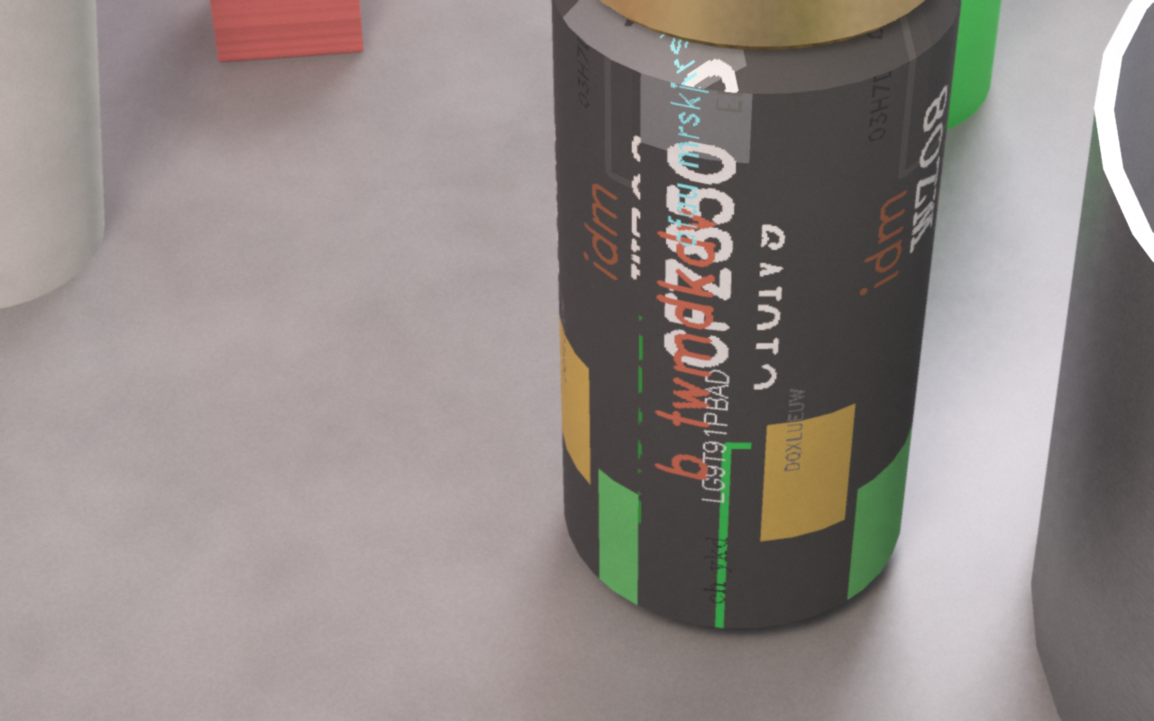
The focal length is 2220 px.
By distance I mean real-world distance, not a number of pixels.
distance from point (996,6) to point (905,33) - 212 mm.
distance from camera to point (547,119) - 574 mm.
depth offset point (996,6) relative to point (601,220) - 177 mm.
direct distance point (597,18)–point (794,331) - 65 mm.
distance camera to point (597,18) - 361 mm.
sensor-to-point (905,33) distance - 357 mm.
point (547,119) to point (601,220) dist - 196 mm.
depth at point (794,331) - 382 mm.
